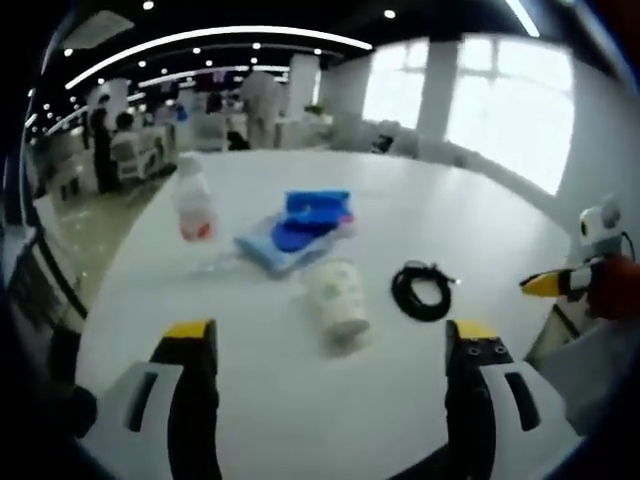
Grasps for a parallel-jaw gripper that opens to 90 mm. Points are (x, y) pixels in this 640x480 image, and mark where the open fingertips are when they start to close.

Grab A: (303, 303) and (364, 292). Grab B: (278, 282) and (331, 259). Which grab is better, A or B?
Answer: A

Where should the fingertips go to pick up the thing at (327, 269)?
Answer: [[303, 307], [366, 299]]

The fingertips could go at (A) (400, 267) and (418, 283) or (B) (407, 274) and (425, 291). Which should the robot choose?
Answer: A

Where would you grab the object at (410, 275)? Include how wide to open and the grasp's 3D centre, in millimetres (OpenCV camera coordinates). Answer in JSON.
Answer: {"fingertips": [[391, 270], [417, 286]], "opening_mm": 52, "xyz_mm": [124, 71, 329]}

